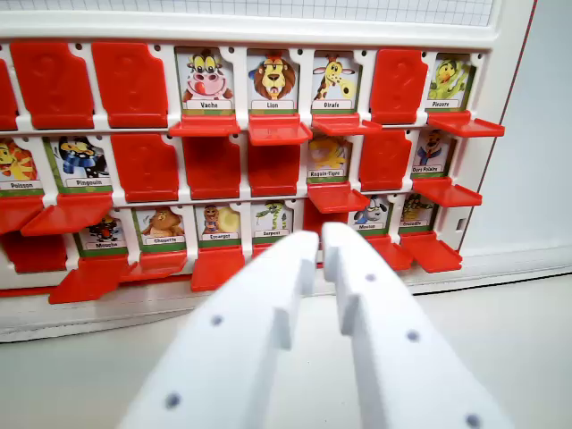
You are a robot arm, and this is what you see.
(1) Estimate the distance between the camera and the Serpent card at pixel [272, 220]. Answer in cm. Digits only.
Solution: 18.8
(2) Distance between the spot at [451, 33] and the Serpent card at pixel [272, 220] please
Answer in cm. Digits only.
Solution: 13.5
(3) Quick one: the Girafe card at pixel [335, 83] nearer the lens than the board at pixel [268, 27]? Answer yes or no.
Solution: no
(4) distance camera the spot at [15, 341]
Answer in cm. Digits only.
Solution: 18.1
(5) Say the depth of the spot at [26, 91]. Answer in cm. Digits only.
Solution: 13.1
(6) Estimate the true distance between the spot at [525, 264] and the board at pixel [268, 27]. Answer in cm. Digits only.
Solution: 24.4
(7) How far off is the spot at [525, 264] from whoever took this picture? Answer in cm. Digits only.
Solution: 23.3
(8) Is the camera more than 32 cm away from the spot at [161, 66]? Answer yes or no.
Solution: no
